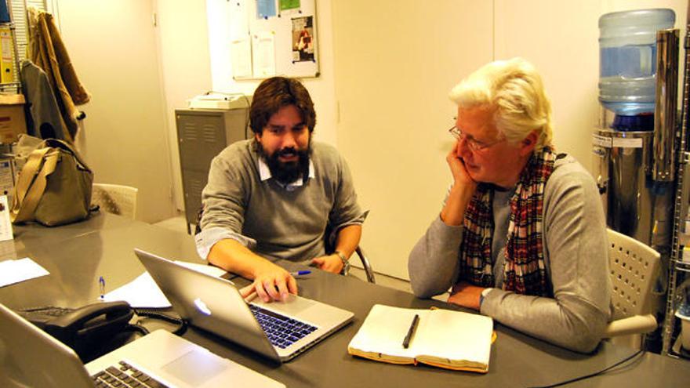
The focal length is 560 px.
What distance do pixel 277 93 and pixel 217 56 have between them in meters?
2.92

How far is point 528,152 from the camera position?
1408 millimetres

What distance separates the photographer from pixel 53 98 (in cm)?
414

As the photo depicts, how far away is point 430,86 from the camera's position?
336cm

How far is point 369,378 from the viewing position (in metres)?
1.11

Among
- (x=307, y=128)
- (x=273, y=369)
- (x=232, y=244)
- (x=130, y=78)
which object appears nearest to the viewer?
(x=273, y=369)

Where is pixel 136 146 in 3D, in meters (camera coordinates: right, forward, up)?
(-1.94, 5.26, 0.45)

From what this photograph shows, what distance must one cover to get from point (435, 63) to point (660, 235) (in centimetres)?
153

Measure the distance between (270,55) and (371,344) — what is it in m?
3.38

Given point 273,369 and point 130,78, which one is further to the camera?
point 130,78

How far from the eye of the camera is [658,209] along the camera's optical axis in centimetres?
240

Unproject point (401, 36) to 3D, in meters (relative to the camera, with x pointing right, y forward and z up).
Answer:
(0.34, 3.43, 0.96)

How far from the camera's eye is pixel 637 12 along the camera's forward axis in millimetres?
2488

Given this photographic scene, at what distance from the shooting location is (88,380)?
2.62 ft

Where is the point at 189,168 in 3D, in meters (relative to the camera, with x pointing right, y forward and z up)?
(-1.27, 4.62, 0.21)

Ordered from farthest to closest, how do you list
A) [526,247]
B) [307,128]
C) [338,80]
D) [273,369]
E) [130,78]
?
[130,78] → [338,80] → [307,128] → [526,247] → [273,369]

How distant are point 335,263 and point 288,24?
8.26ft

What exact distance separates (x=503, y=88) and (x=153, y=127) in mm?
4605

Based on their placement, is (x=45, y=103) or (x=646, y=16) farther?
(x=45, y=103)

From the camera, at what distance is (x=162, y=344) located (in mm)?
1270

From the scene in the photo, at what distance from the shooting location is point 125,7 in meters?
5.03

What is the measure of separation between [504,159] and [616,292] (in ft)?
2.03

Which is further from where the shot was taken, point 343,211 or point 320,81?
point 320,81
